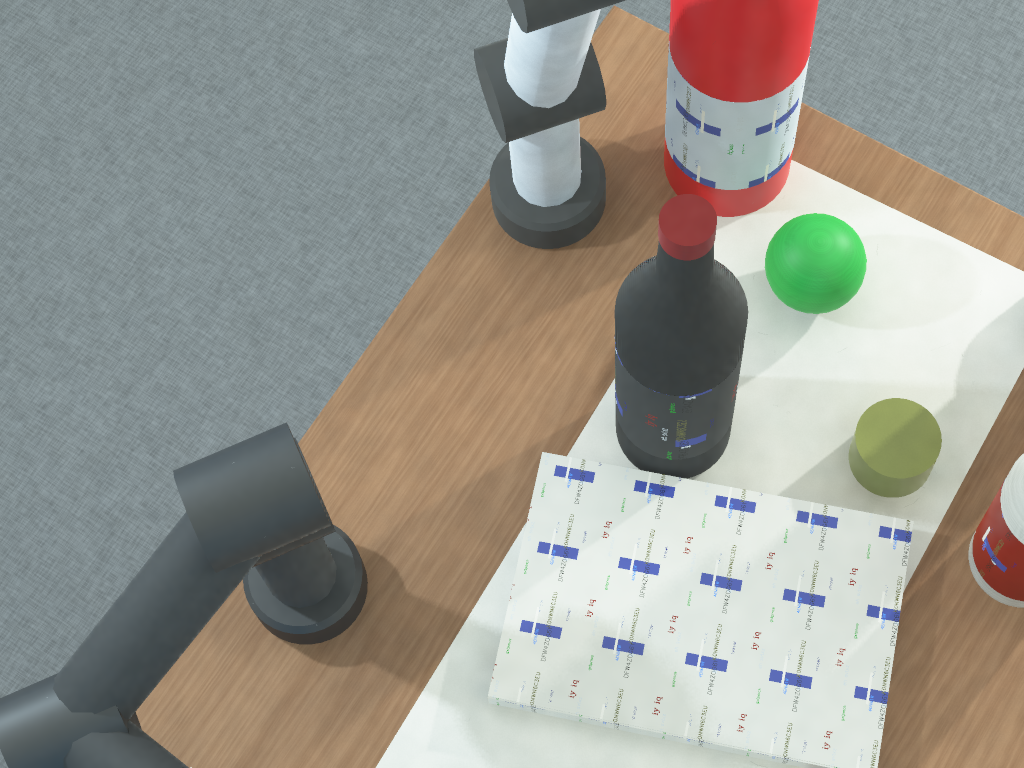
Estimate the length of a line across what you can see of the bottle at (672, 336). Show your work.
Actual span ~ 7.3 cm
Opposite edges: (615, 336), (744, 336)
Span in the image = 744 - 615 = 129 px
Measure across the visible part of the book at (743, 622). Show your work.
Actual span ~ 24.0 cm
Opposite edges: (514, 580), (894, 650)
Span in the image = sqrt((894 - 514)**2 + (650 - 580)**2) = 386 px
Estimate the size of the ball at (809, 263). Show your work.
Actual span ~ 6.5 cm
Opposite edges: (765, 263), (866, 263)
Span in the image = 866 - 765 = 101 px
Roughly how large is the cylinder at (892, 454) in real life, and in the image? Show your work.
Actual span ~ 6.4 cm
Opposite edges: (879, 495), (910, 400)
Span in the image = sqrt((910 - 879)**2 + (495 - 400)**2) = 100 px
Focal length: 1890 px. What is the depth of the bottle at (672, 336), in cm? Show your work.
Distance from the camera = focal length * actual span / span in the image = 1890 * 7.3 / 129 = 107.0 cm
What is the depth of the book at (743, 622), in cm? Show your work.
Distance from the camera = focal length * actual span / span in the image = 1890 * 24.0 / 386 = 117.5 cm
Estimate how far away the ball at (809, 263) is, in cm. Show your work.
Distance from the camera = focal length * actual span / span in the image = 1890 * 6.5 / 101 = 121.6 cm
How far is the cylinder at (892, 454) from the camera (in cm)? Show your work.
Distance from the camera = focal length * actual span / span in the image = 1890 * 6.4 / 100 = 121.0 cm
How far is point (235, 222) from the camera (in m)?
2.048
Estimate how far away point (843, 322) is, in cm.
127.4
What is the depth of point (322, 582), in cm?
116.2
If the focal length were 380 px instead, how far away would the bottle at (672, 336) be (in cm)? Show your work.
Distance from the camera = focal length * actual span / span in the image = 380 * 7.3 / 129 = 21.5 cm
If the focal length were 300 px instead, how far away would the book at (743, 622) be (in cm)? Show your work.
Distance from the camera = focal length * actual span / span in the image = 300 * 24.0 / 386 = 18.7 cm
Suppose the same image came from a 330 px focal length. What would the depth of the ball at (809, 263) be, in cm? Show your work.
Distance from the camera = focal length * actual span / span in the image = 330 * 6.5 / 101 = 21.2 cm
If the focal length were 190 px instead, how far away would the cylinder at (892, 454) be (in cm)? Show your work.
Distance from the camera = focal length * actual span / span in the image = 190 * 6.4 / 100 = 12.2 cm
